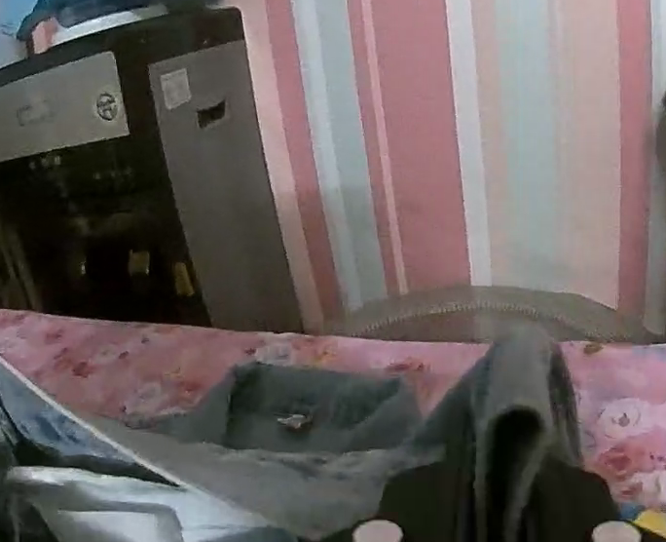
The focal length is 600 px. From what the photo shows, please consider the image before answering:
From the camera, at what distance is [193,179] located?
80.8 centimetres

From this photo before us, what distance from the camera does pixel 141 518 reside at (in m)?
0.170

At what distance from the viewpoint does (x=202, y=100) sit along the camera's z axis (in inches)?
32.09

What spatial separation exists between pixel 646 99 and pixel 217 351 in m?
0.651

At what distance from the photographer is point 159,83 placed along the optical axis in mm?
720

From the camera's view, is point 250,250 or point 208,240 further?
point 250,250

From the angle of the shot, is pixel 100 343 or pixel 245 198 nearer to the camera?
pixel 100 343

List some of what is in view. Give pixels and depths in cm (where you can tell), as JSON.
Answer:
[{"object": "collar", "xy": [298, 404], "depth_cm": 40.9}, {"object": "jacket", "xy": [35, 482]}]

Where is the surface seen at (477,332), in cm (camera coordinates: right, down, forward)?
(22.3, 9.7, 90.8)

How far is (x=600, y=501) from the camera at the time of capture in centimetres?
8.1

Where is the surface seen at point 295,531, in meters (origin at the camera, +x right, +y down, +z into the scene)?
(-0.011, 0.060, 0.132)

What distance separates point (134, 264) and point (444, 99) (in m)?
0.511

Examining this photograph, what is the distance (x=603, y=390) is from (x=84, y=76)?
0.656 meters

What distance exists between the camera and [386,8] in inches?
32.13

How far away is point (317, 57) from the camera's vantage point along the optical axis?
0.890 metres

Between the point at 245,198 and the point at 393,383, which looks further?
the point at 245,198

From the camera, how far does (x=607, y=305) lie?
0.895 m

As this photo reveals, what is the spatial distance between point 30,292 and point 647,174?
3.231 feet
